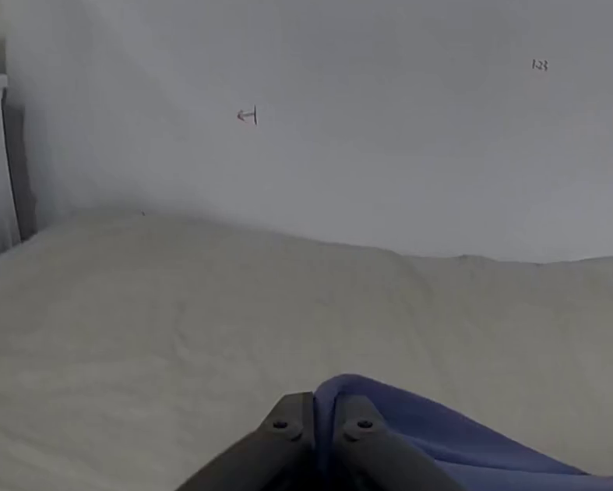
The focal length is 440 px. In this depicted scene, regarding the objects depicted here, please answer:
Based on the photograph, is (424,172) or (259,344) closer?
(259,344)

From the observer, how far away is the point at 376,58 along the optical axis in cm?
88.1

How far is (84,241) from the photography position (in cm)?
87.7

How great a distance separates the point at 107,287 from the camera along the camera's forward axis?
29.12 inches

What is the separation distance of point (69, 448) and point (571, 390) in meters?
0.700

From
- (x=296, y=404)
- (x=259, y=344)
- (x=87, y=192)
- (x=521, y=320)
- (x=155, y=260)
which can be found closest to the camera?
(x=296, y=404)

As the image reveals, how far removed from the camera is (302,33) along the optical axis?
0.870m

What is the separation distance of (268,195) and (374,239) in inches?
10.87

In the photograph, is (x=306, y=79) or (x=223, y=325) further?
(x=306, y=79)

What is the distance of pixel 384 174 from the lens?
0.991 m

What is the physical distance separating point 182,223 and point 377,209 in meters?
0.460

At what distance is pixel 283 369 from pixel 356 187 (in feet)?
1.718

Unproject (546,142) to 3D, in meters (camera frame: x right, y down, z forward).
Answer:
(0.565, -0.235, 0.922)

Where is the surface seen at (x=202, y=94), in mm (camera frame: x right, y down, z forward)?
(-238, -339, 948)

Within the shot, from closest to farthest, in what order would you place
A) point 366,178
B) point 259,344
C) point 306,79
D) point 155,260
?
point 259,344 → point 155,260 → point 306,79 → point 366,178

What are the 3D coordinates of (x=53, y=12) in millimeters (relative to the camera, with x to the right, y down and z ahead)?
(-635, -559, 877)

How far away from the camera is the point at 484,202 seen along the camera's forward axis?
0.999 metres

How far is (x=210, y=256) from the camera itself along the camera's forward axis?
0.896 m

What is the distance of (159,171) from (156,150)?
53 mm

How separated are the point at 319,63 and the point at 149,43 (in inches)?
15.67

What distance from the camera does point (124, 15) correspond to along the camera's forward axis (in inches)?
34.52

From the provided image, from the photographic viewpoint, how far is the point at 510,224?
1017mm

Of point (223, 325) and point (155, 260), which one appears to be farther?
point (155, 260)
